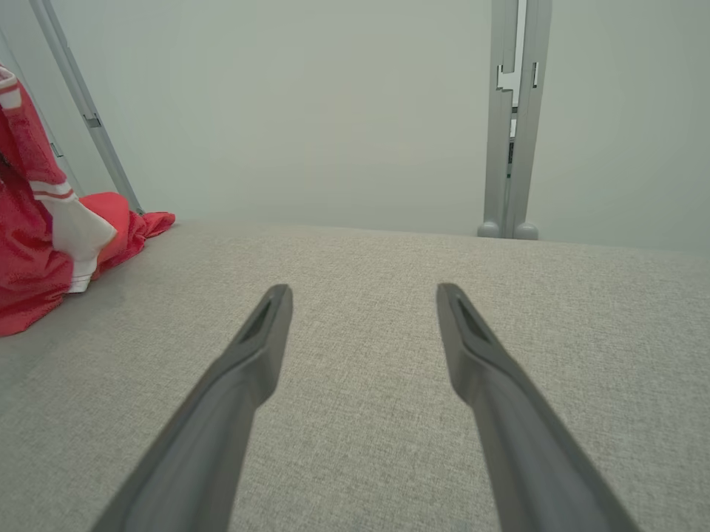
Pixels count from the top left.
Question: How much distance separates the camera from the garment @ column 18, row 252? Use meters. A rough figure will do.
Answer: 0.33 meters

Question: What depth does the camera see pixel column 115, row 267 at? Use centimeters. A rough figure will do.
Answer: 42 centimeters

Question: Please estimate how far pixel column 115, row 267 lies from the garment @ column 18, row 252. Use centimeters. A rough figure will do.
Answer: 10 centimeters

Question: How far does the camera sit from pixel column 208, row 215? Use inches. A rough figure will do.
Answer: 37 inches

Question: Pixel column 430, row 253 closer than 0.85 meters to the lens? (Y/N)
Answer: Y

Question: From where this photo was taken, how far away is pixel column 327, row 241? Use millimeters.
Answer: 414 millimeters

